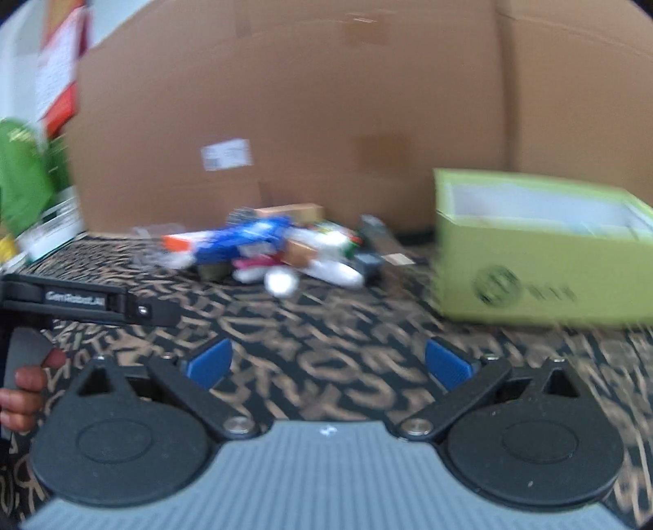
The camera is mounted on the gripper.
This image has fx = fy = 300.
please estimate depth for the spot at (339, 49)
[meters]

0.306m

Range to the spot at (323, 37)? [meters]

0.302m

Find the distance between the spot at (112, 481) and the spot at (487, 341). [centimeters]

23.9cm

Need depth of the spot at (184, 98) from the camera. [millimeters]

397mm

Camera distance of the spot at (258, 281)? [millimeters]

333mm

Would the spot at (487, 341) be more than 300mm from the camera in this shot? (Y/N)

N

